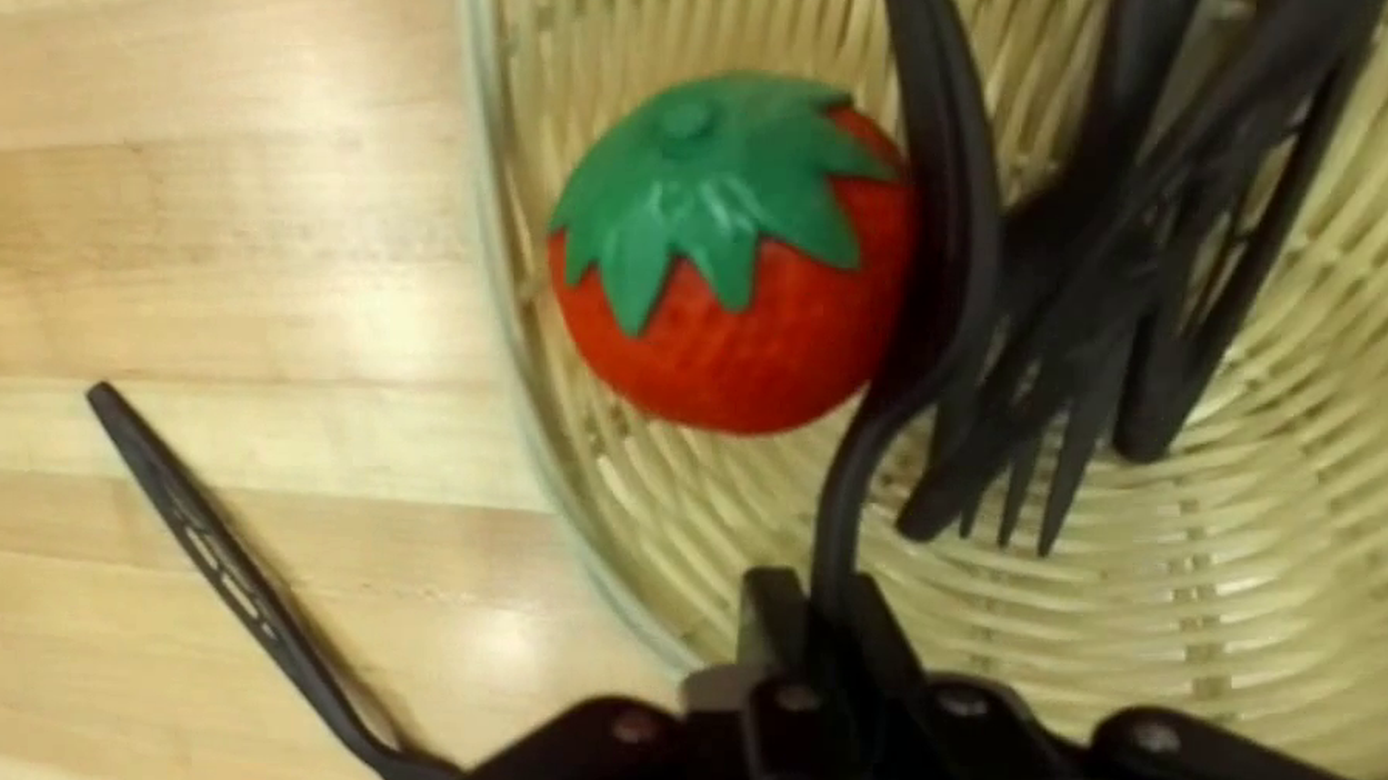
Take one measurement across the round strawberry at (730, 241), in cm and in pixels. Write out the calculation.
Physical span ≈ 4.8 cm
Opposite edges: (686, 422), (771, 75)
Span in the image = √((771 − 686)² + (422 − 75)²) = 357 px
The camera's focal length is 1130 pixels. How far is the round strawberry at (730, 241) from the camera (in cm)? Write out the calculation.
Depth = focal length × physical span ÷ span in the image = 1130 × 4.8 ÷ 357 = 15.2 cm
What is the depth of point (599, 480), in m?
0.223
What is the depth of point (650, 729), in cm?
11.8
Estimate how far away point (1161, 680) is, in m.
0.201
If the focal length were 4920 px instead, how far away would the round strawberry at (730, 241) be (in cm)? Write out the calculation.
Depth = focal length × physical span ÷ span in the image = 4920 × 4.8 ÷ 357 = 66.2 cm
